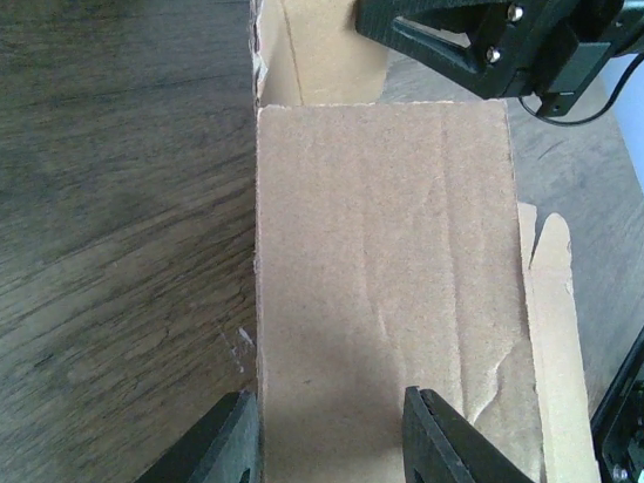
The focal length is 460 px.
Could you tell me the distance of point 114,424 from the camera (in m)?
0.20

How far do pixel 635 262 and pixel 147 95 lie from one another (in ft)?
1.95

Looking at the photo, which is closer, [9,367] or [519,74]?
[9,367]

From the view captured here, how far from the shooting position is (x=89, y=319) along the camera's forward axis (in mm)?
208

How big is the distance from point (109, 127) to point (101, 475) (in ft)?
0.53

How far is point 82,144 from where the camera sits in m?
0.22

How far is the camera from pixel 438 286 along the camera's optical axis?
0.10 m

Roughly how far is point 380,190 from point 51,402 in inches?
6.90

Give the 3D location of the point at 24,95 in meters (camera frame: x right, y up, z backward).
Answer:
(-0.135, 0.066, -0.210)

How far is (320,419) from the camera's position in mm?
89

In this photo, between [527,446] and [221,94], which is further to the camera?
[221,94]

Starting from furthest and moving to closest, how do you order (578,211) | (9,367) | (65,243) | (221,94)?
(578,211), (221,94), (65,243), (9,367)

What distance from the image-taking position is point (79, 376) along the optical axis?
7.90 inches

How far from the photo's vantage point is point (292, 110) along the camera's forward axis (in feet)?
0.34

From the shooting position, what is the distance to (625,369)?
0.50 m

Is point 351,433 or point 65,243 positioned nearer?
point 351,433

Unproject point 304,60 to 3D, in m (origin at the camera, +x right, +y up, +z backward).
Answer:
(-0.008, 0.079, -0.201)

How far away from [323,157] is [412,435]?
0.199 feet

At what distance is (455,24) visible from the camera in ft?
0.76

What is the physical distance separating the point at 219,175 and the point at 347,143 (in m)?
0.17

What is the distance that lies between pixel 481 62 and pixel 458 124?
121mm

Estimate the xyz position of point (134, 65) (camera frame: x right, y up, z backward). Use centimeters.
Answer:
(-9.8, 9.3, -24.2)

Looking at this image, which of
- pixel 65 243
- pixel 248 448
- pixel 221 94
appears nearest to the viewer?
pixel 248 448
